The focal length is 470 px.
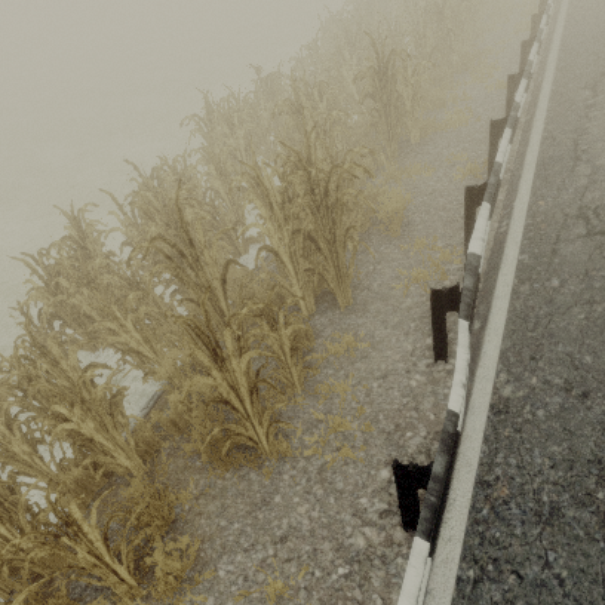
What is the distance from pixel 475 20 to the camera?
14.8m

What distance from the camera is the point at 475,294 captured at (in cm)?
450

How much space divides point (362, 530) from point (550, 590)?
136 cm

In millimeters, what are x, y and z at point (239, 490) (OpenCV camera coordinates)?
(-588, 1765, 4208)

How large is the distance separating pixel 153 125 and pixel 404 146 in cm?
1317

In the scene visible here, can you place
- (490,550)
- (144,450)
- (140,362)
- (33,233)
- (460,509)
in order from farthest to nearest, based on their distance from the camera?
1. (33,233)
2. (140,362)
3. (144,450)
4. (460,509)
5. (490,550)

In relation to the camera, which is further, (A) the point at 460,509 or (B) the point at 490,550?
(A) the point at 460,509

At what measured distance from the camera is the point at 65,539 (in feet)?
9.93

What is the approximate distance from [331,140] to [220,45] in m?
28.1

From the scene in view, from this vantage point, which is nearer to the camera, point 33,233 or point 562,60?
point 562,60

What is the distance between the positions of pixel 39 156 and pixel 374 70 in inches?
701

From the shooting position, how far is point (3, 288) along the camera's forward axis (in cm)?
1083

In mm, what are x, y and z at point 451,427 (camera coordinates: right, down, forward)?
(998, 854, 3111)

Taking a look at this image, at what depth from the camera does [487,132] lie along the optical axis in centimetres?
944

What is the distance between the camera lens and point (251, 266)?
8.31m

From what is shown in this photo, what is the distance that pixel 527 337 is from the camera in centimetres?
471

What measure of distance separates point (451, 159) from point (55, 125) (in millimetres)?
24004

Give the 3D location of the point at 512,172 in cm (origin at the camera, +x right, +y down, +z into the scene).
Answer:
(324, -193, 779)

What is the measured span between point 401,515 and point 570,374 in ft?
6.71

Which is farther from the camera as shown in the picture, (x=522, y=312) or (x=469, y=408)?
(x=522, y=312)

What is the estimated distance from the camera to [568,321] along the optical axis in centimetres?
473

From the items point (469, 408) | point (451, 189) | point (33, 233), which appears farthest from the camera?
point (33, 233)
